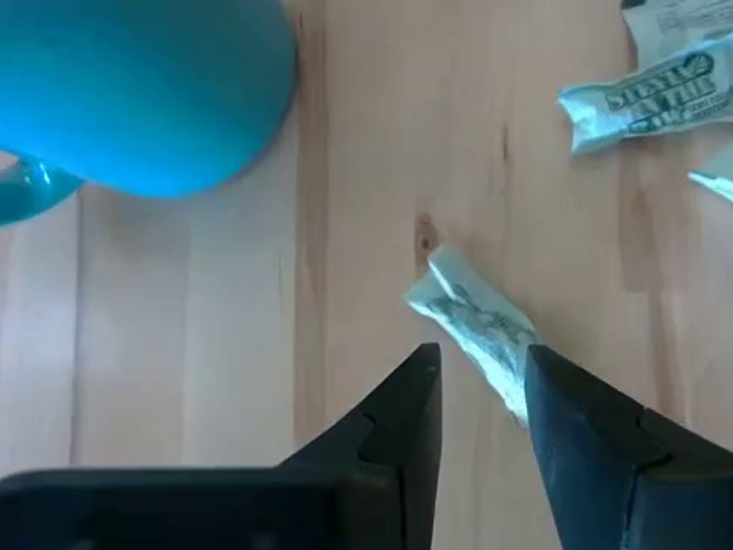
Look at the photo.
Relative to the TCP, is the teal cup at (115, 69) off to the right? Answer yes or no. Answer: No.
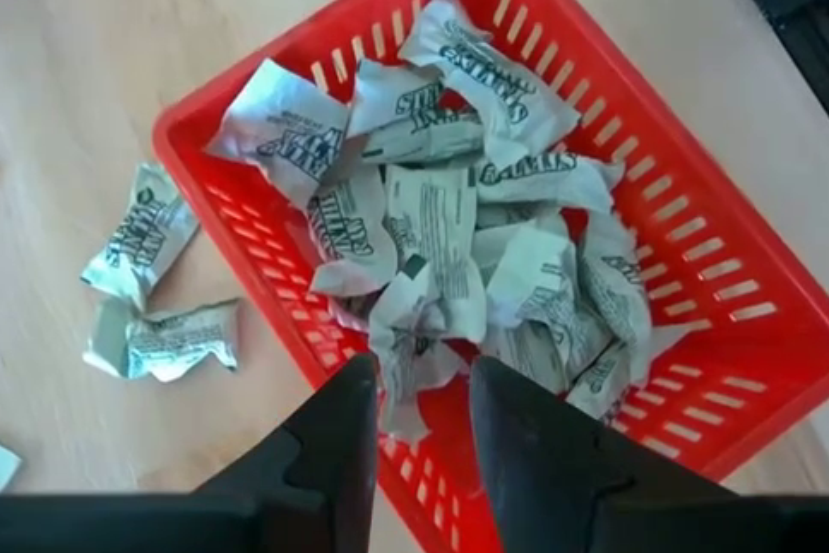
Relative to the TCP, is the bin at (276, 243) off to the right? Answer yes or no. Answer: No.
